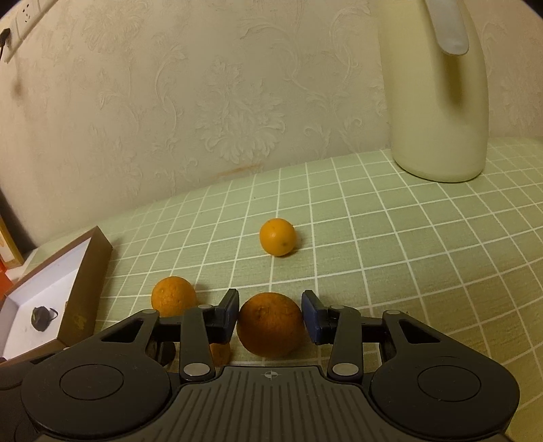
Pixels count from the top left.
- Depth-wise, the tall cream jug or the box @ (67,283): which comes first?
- the tall cream jug
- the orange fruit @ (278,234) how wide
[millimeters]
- ~32 millimeters
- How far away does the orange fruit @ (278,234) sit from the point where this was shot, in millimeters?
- ~212 millimeters
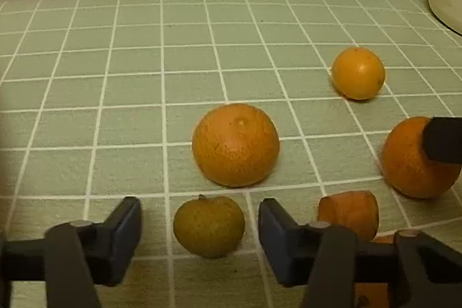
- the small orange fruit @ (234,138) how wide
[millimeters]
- ~39 millimeters
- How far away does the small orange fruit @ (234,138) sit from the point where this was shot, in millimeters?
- ~178 millimeters
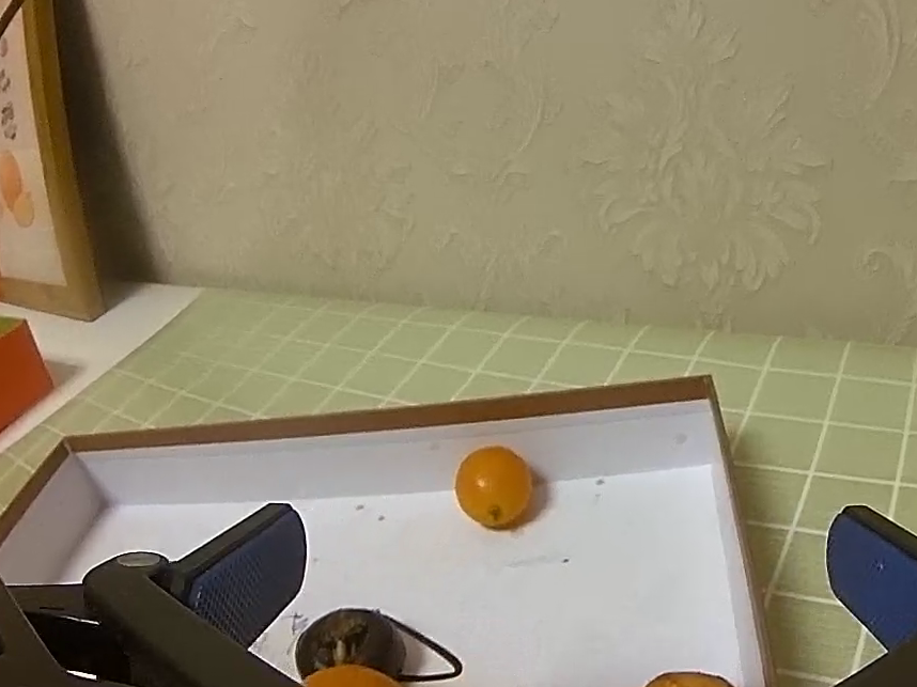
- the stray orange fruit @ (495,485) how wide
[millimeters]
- ~31 millimeters
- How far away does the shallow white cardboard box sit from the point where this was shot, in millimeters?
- ~287 millimeters
